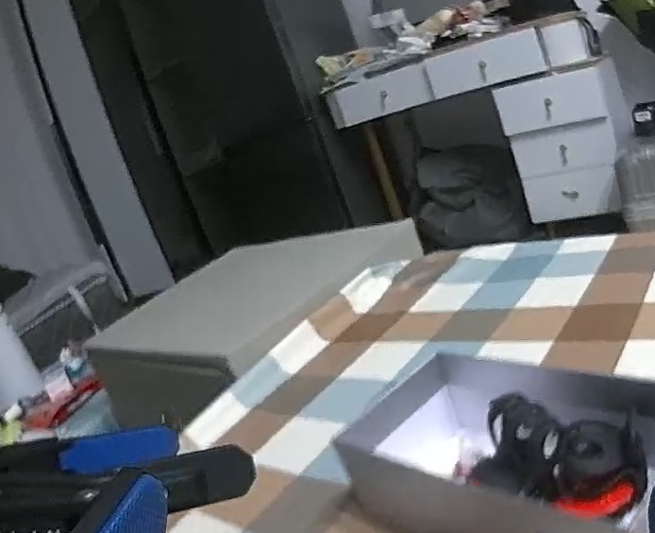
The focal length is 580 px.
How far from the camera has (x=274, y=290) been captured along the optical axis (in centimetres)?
72.6

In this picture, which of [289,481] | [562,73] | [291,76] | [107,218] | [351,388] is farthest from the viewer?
[107,218]

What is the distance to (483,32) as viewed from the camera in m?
1.712

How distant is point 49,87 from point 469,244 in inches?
102.95

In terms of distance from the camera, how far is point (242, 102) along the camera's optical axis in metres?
2.287

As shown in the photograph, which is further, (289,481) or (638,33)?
(638,33)

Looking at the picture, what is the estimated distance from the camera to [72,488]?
0.158 m

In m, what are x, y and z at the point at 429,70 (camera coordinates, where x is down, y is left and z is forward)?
(-0.639, -0.317, 1.797)

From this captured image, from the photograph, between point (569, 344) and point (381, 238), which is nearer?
point (569, 344)

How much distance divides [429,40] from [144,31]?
1.436m

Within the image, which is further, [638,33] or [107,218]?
[107,218]

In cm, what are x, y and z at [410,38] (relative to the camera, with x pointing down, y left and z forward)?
(-78.1, -26.2, 186.9)

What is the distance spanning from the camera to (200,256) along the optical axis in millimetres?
2983

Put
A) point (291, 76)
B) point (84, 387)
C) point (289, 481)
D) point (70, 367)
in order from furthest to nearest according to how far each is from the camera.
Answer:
1. point (291, 76)
2. point (70, 367)
3. point (84, 387)
4. point (289, 481)

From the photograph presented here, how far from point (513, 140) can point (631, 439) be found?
165.4 centimetres

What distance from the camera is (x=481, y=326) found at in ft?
1.719

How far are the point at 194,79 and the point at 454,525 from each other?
2.435 meters

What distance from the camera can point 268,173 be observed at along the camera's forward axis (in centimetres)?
237.5

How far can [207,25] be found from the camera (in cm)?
221.2

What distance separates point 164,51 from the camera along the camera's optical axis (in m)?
2.517

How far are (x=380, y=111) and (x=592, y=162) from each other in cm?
74.3

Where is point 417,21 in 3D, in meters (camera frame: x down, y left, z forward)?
(-0.983, -0.334, 2.166)

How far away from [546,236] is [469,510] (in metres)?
1.776
